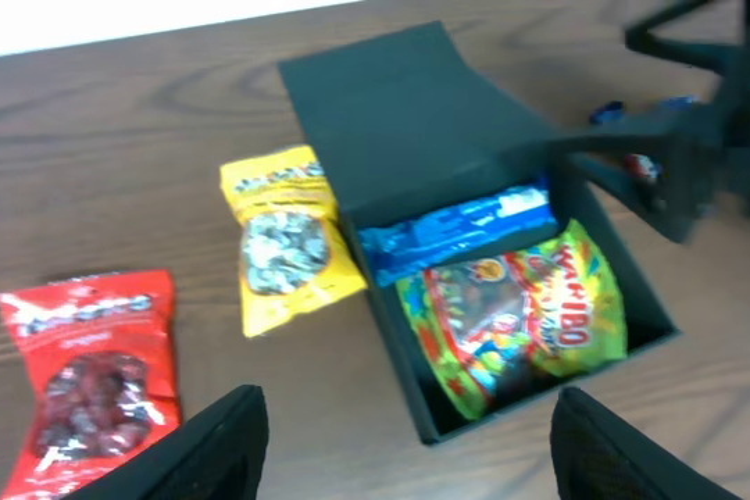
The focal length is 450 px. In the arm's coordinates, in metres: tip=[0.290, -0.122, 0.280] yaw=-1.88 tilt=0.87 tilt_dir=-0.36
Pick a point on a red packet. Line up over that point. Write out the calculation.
Red packet: pixel (86, 324)
Where the gripper would land: (380, 438)
Gap right in the image ~ -0.229 m
Gap up in the image ~ 0.077 m
Image right, in the arm's axes = (cos(yaw), sin(yaw)) = (cos(-1.88), sin(-1.88)) = (-0.304, -0.953)
Image up, in the arm's axes = (-sin(yaw), cos(yaw)) = (0.953, -0.304)
Move = gap right * image right + gap up * image up = -0.229 * (-0.304, -0.953) + 0.077 * (0.953, -0.304) = (0.143, 0.195) m
New position = tip + move = (0.290, -0.122) + (0.143, 0.195) = (0.433, 0.073) m
Length of the move = sqrt(0.143**2 + 0.195**2) = 0.242 m
Lined up already (within 0.02 m)? 0.242 >= 0.02, so no
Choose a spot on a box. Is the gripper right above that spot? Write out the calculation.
Box: pixel (425, 139)
Where the gripper would land: (380, 438)
Gap right in the image ~ 0.032 m
Gap up in the image ~ 0.246 m
Image right, in the arm's axes = (cos(yaw), sin(yaw)) = (cos(-1.88), sin(-1.88)) = (-0.304, -0.953)
Image up, in the arm's axes = (-sin(yaw), cos(yaw)) = (0.953, -0.304)
Move = gap right * image right + gap up * image up = 0.032 * (-0.304, -0.953) + 0.246 * (0.953, -0.304) = (0.225, -0.105) m
New position = tip + move = (0.290, -0.122) + (0.225, -0.105) = (0.515, -0.227) m
Length of the move = sqrt(0.225**2 + (-0.105)**2) = 0.248 m
Lined up (within 0.02 m)? 0.248 >= 0.02, so no
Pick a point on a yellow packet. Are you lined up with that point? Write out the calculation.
Yellow packet: pixel (299, 272)
Where the gripper would land: (380, 438)
Gap right in the image ~ -0.072 m
Gap up in the image ~ 0.127 m
Image right, in the arm's axes = (cos(yaw), sin(yaw)) = (cos(-1.88), sin(-1.88)) = (-0.304, -0.953)
Image up, in the arm's axes = (-sin(yaw), cos(yaw)) = (0.953, -0.304)
Move = gap right * image right + gap up * image up = -0.072 * (-0.304, -0.953) + 0.127 * (0.953, -0.304) = (0.143, 0.030) m
New position = tip + move = (0.290, -0.122) + (0.143, 0.030) = (0.433, -0.092) m
Length of the move = sqrt(0.143**2 + 0.030**2) = 0.146 m
Lined up (within 0.02 m)? 0.146 >= 0.02, so no
